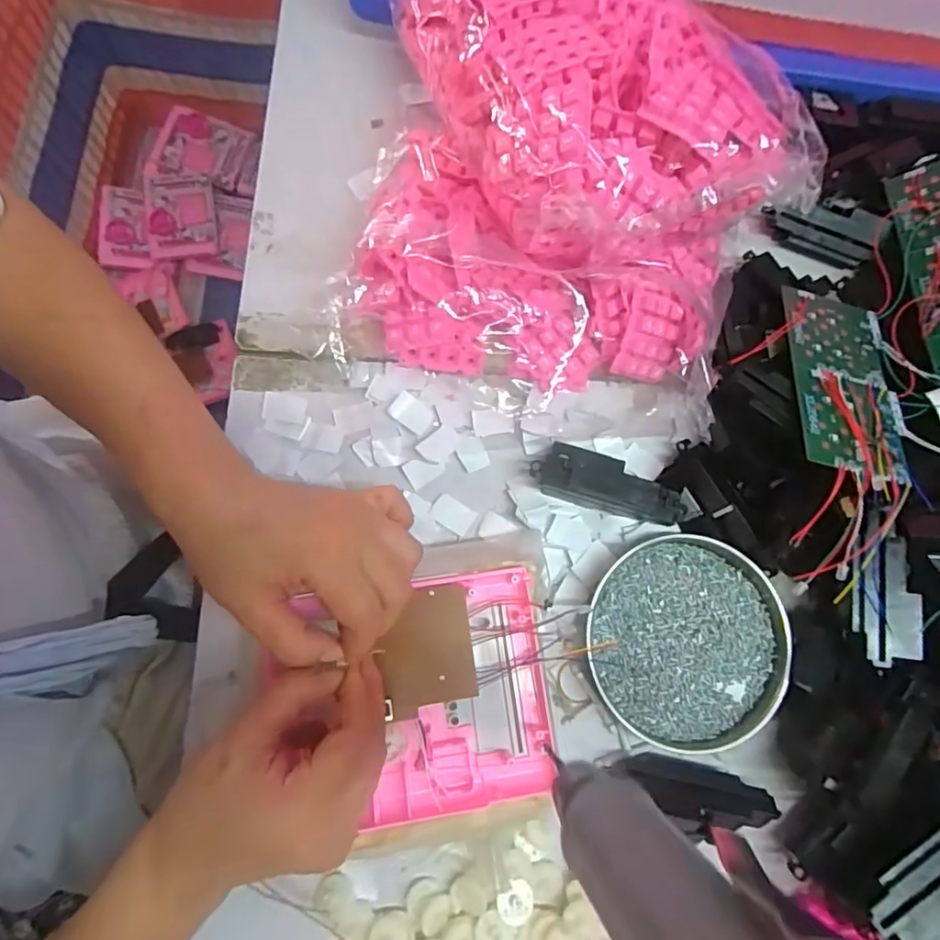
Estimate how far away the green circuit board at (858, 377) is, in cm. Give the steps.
Edge pixels: (845, 303), (876, 490)
Real size ~ 12.3 cm
Size in pixels = sqrt((876 - 845)**2 + (490 - 303)**2) = 190 px
Focal length ~ 560 px
Distance = focal length * real size / size in pixels = 560 * 12.3 / 190 = 36.3 cm
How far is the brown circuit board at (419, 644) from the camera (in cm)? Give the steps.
Edge pixels: (415, 588), (431, 705)
Real size ~ 7.3 cm
Size in pixels = sqrt((431 - 415)**2 + (705 - 588)**2) = 118 px
Distance = focal length * real size / size in pixels = 560 * 7.3 / 118 = 34.6 cm
